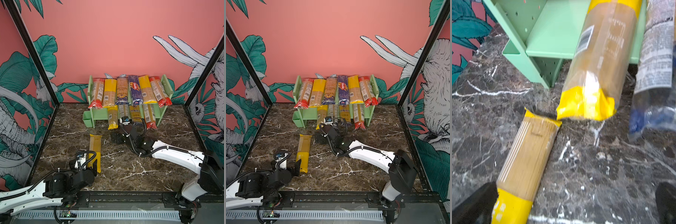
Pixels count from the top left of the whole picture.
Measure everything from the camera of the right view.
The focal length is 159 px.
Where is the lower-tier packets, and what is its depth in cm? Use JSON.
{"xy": [598, 64], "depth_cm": 16.8}
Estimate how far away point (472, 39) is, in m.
0.585
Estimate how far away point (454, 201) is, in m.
0.320
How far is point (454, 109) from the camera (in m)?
0.443
